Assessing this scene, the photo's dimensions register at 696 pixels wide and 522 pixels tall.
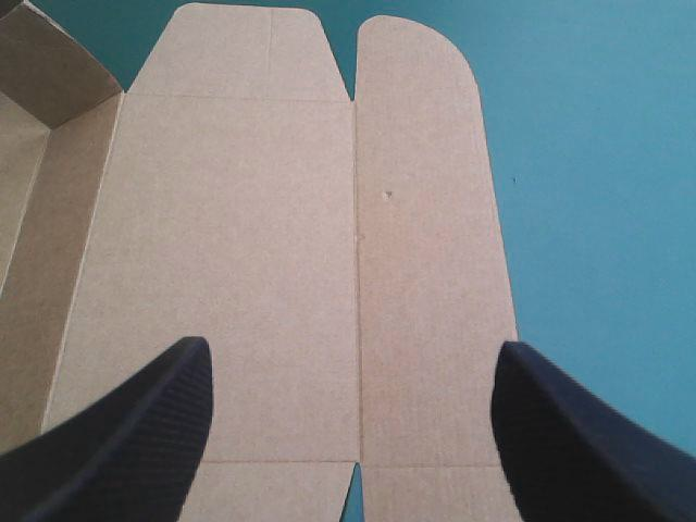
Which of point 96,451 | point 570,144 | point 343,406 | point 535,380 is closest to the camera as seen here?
point 96,451

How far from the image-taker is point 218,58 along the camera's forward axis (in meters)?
0.467

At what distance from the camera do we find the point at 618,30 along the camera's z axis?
17.00 inches

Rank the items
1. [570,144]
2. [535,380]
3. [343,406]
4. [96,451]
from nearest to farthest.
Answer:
[96,451] → [535,380] → [343,406] → [570,144]

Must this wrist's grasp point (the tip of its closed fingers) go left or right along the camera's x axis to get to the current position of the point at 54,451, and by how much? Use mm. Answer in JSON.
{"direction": "left", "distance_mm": 41}

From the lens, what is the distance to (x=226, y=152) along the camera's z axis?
1.367 feet

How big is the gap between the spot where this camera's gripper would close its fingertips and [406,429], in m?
0.216

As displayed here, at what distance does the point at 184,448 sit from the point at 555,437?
0.068m

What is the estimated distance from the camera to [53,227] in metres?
0.403

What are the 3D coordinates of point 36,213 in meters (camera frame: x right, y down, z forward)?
(-0.242, -0.017, 0.423)

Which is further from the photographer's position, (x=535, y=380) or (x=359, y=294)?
(x=359, y=294)

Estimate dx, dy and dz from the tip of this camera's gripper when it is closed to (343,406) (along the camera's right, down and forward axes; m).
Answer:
(-0.004, 0.072, 0.206)

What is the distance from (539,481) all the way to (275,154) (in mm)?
348

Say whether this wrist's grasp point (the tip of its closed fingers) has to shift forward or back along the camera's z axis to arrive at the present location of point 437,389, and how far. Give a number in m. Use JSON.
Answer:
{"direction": "forward", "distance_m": 0.204}

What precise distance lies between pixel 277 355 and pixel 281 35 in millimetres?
292

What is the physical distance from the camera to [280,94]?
446 mm

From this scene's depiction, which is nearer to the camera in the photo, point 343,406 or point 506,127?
point 343,406

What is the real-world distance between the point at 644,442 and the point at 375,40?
0.436m

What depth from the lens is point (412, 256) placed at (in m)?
0.369

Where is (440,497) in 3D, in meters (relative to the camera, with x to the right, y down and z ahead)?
(0.052, 0.145, 0.300)

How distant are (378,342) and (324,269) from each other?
64 mm

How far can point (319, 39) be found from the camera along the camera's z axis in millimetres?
478

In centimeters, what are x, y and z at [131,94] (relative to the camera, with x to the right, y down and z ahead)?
(-17.7, -11.6, 44.4)

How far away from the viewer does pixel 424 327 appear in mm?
345

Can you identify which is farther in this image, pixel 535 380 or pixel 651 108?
pixel 651 108

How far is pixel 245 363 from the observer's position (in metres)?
0.340

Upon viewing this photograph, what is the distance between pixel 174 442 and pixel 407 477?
0.239 meters
